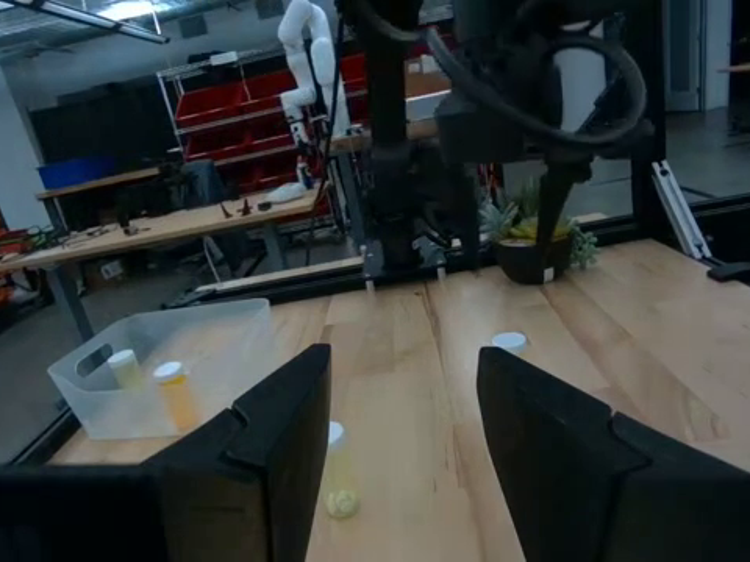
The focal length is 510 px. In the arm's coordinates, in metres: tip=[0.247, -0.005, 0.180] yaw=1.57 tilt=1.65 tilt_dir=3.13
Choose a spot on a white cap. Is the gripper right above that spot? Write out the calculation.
White cap: at (167, 372)
Going straight down, the gripper lands: below the picture
Gap right in the picture ≈ -0.220 m
Gap up in the picture ≈ 0.325 m
Picture right, in the arm's axes = (cos(yaw), sin(yaw)) = (cos(1.57), sin(1.57)) = (0.001, 1.000)
Picture up, in the arm's axes = (-sin(yaw), cos(yaw)) = (-1.000, 0.001)
Move = gap right * picture right + gap up * picture up = -0.220 * (0.001, 1.000) + 0.325 * (-1.000, 0.001) = (-0.325, -0.220) m
Target = tip + move = (0.247, -0.005) + (-0.325, -0.220) = (-0.078, -0.225) m
Length of the move = sqrt((-0.325)^2 + (-0.220)^2) = 0.392 m
Lined up (within 0.02 m)? 0.392 >= 0.02, so no
